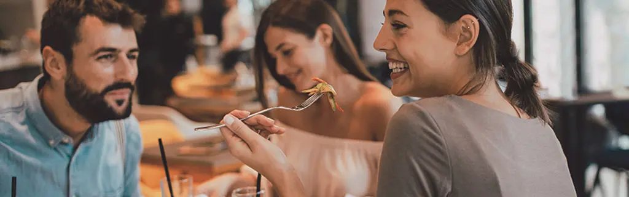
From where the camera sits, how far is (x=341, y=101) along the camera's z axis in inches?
85.0

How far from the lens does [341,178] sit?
2129 mm

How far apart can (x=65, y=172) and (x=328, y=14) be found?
96 cm

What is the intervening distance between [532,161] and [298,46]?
93 centimetres

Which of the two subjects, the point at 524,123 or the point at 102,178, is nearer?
the point at 524,123

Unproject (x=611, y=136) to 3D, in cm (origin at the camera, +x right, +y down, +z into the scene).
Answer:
(226, 29, 526)

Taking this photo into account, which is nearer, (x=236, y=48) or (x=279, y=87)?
(x=279, y=87)

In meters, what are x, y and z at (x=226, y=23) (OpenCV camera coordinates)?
(-0.99, -0.84, 7.77)

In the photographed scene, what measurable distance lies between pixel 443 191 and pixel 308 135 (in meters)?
1.02

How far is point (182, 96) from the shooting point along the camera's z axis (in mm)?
6250

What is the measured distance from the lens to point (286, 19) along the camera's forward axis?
213cm

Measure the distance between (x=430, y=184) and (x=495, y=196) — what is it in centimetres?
13

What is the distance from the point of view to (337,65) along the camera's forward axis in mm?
2197

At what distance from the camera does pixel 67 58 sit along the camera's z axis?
1562 mm

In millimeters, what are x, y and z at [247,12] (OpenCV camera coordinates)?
(-896, -1150, 9211)

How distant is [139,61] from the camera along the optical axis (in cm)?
186

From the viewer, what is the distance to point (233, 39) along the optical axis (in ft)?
25.7

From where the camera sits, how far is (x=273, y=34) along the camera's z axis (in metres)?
2.13

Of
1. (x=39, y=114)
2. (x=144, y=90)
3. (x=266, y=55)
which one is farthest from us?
(x=144, y=90)

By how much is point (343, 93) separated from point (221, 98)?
11.4 ft

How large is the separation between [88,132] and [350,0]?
675 centimetres

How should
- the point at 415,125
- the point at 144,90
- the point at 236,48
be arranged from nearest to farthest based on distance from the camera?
the point at 415,125
the point at 144,90
the point at 236,48
